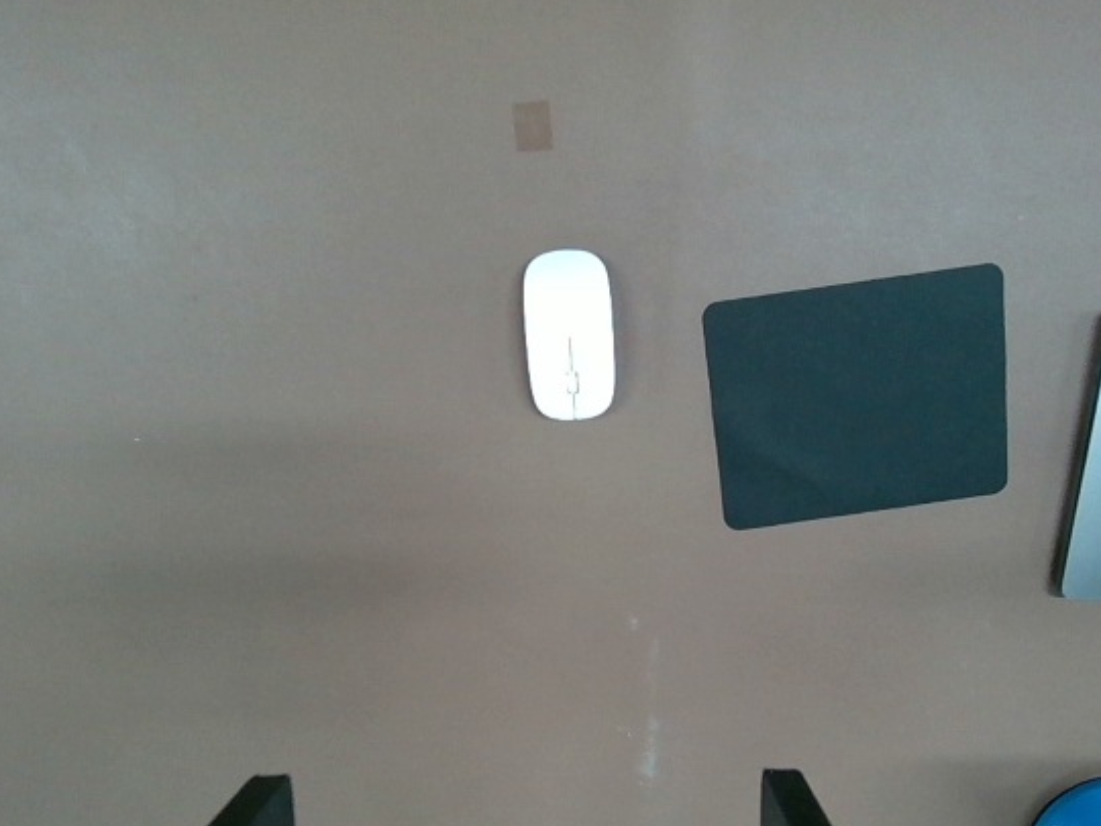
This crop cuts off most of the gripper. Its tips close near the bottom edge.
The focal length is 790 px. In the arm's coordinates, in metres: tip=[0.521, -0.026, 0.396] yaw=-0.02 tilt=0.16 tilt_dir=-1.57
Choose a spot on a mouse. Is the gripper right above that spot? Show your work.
Mouse: pixel (567, 284)
Where the gripper would land: (563, 435)
Offset right in the picture ≈ 0.005 m
Offset up in the picture ≈ 0.103 m
Picture right, in the arm's axes = (cos(yaw), sin(yaw)) = (cos(-0.02), sin(-0.02)) = (1.000, -0.020)
Picture up, in the arm's axes = (-sin(yaw), cos(yaw)) = (0.020, 1.000)
Move = offset right × picture right + offset up × picture up = 0.005 × (1.000, -0.020) + 0.103 × (0.020, 1.000) = (0.007, 0.103) m
New position = tip + move = (0.521, -0.026) + (0.007, 0.103) = (0.528, 0.077) m
Distance to move = √(0.007² + 0.103²) = 0.103 m
Lined up (within 0.02 m)? 0.103 ≥ 0.02, so no
